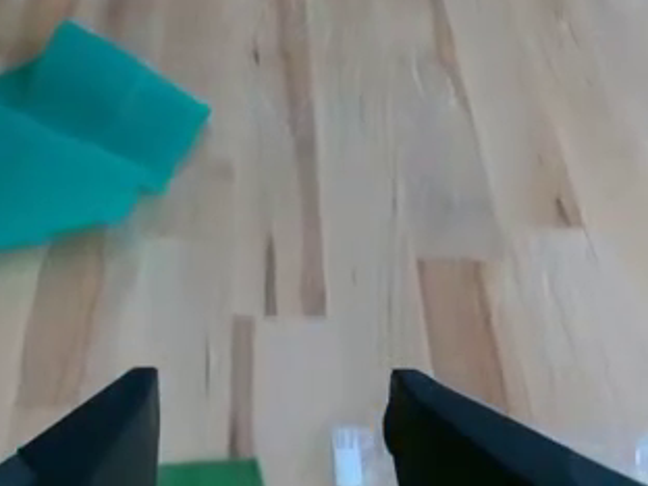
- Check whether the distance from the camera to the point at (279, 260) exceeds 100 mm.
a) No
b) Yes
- b
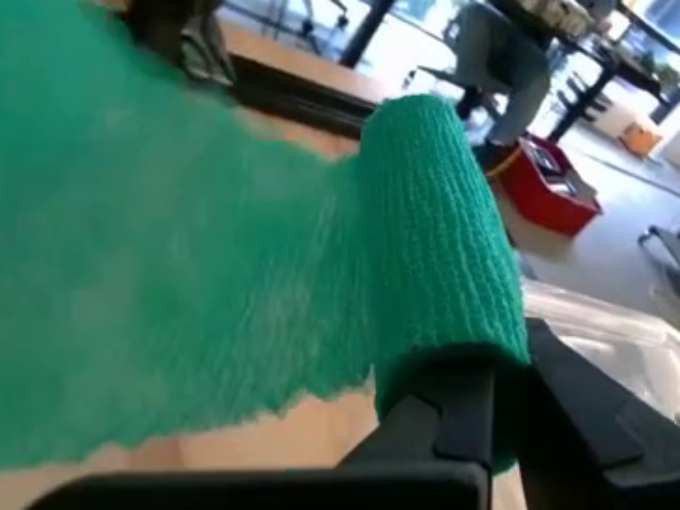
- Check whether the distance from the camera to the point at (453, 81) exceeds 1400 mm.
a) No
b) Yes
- b
